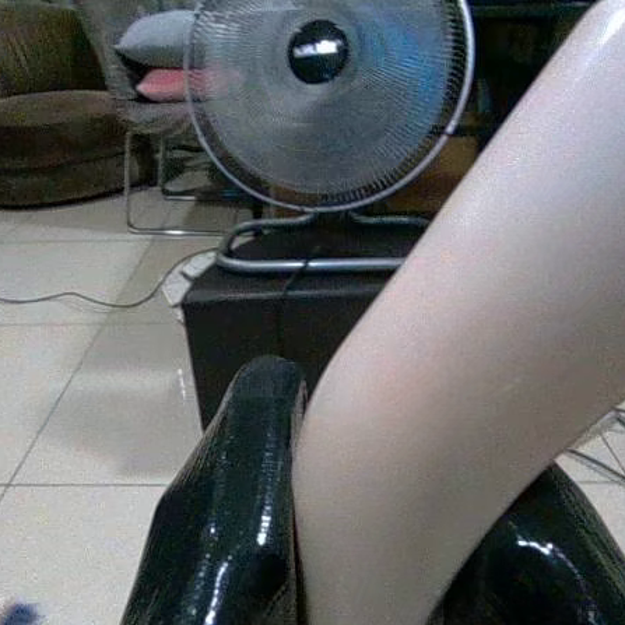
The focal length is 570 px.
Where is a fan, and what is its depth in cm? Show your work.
Pixel: (326, 101)
Edge pixels: (199, 136), (449, 136)
Apparent size = 449 - 199 = 250 px
True size ≈ 37.2 cm
Distance = focal length × true size / apparent size = 570 × 37.2 / 250 = 84.8 cm
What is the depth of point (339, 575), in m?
0.061
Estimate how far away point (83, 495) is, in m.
0.904
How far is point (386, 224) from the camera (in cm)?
101.7
